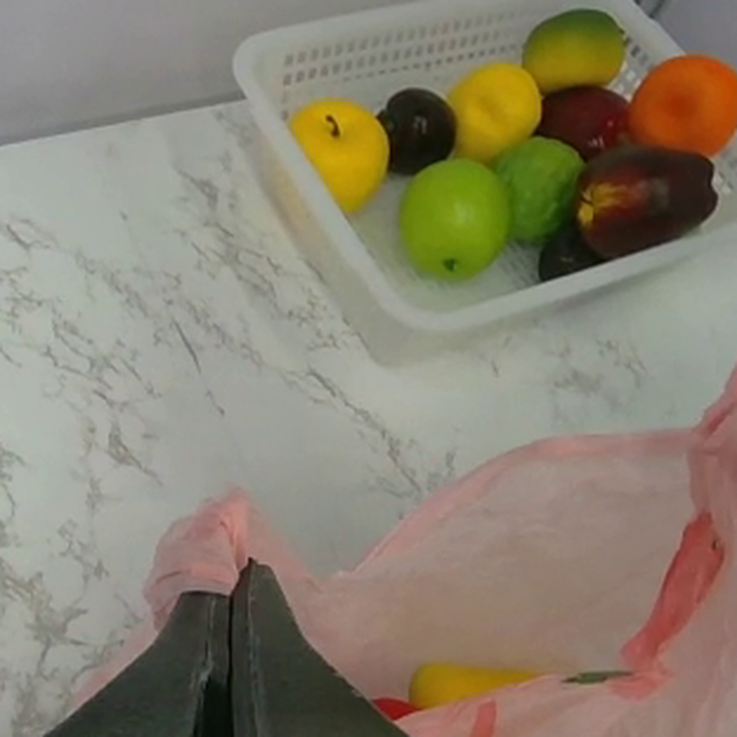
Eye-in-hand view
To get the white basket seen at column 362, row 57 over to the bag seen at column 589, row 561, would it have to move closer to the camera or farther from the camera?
closer
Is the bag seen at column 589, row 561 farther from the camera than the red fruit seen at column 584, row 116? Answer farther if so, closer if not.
closer
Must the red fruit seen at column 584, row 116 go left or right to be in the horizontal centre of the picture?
left
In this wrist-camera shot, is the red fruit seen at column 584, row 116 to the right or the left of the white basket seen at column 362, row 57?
right
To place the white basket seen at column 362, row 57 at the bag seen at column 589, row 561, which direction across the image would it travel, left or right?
right
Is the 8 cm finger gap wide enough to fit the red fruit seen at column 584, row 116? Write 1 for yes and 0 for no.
1
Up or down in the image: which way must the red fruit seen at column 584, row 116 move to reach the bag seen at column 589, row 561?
down
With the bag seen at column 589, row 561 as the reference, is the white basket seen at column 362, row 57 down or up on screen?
up
